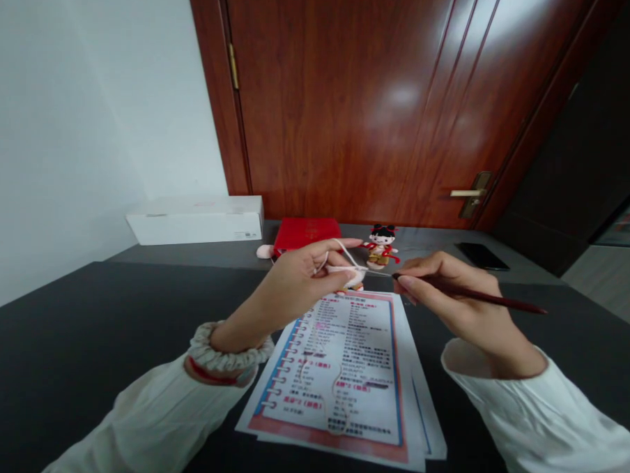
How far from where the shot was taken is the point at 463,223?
867 millimetres

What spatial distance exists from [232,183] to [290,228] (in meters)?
0.403

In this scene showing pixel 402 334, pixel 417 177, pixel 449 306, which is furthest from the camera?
pixel 417 177

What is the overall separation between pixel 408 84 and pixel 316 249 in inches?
31.22

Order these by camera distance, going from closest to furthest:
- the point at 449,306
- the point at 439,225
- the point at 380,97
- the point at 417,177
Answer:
the point at 449,306 → the point at 380,97 → the point at 417,177 → the point at 439,225

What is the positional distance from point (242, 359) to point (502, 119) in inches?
39.29

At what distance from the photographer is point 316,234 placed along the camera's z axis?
0.622 m

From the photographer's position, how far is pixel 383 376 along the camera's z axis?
320 mm

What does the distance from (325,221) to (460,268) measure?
0.566 metres

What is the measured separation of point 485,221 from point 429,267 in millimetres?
891

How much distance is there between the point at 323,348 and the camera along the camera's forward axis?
1.200ft

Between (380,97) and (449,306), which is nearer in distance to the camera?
(449,306)

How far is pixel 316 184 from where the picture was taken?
84.5 centimetres

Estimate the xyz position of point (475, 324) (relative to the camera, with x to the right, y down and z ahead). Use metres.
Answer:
(0.115, 0.083, 0.152)

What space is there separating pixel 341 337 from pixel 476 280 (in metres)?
0.308

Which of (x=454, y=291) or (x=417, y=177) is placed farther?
(x=417, y=177)

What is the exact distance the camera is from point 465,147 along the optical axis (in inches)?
27.61

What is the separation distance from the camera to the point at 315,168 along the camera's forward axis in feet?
2.624

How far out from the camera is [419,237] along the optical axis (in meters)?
0.841

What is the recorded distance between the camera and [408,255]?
67.9 centimetres

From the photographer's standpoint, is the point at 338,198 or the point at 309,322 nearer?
the point at 309,322

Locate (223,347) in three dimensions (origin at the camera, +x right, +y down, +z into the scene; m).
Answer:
(-0.070, 0.113, 0.180)

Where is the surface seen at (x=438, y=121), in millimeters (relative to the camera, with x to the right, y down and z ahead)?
(396, -493, 665)
